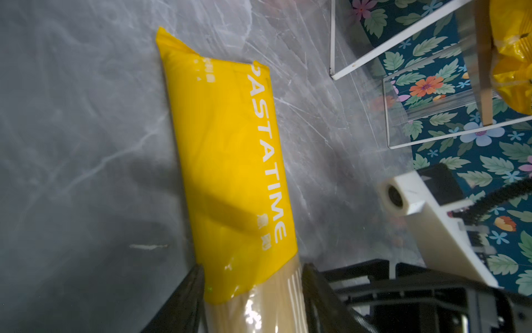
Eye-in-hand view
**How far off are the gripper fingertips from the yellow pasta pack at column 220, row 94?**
10.0 cm

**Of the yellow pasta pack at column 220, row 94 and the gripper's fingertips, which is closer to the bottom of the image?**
the gripper's fingertips

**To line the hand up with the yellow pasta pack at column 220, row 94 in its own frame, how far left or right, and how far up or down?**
2.0 cm to the left, 7.4 cm up

